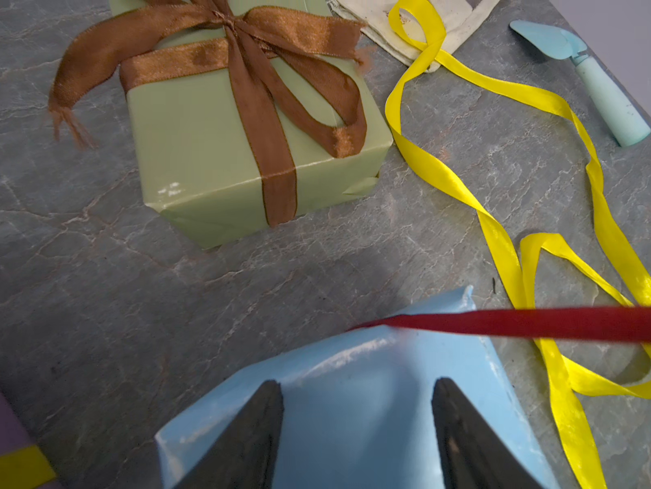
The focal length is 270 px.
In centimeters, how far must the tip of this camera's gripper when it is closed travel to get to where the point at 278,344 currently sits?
9.1

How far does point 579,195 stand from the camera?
0.244 m

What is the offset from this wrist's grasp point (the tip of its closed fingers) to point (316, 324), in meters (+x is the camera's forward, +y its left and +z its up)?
(0.088, 0.014, 0.000)

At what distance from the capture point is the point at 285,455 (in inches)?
3.50

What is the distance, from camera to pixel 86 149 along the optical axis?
206mm

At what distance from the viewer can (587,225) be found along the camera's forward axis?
234mm

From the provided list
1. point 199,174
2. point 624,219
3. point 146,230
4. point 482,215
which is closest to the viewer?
point 199,174

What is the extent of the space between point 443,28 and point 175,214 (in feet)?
0.980

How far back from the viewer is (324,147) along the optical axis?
0.150 m

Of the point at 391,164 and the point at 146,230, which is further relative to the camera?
the point at 391,164

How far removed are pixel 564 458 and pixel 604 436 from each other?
3.9 centimetres

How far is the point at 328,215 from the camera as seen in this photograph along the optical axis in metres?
0.209

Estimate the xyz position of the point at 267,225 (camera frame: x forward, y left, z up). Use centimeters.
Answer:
(19.1, 3.8, 1.2)

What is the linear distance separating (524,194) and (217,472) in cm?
28.5

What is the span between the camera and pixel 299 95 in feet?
0.516

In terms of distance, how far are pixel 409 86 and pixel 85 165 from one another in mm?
271

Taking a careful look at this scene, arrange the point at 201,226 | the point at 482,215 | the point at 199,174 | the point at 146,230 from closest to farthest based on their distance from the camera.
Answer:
the point at 199,174 → the point at 201,226 → the point at 146,230 → the point at 482,215

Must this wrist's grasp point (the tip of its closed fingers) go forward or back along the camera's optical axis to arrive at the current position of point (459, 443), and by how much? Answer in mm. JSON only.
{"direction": "back", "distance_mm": 25}

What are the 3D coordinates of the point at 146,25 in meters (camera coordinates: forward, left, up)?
(0.153, 0.094, 0.108)

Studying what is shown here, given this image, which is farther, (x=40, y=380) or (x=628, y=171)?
(x=628, y=171)

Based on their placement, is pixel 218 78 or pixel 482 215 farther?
pixel 482 215

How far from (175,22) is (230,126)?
62mm

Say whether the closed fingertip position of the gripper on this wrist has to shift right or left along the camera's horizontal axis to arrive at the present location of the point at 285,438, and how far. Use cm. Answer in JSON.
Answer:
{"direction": "left", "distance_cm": 2.2}

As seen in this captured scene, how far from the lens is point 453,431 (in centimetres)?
7.4

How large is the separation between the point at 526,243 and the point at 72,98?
316 mm

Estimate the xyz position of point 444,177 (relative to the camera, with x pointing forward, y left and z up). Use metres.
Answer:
(0.213, -0.098, 0.051)

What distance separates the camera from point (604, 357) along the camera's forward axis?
0.640ft
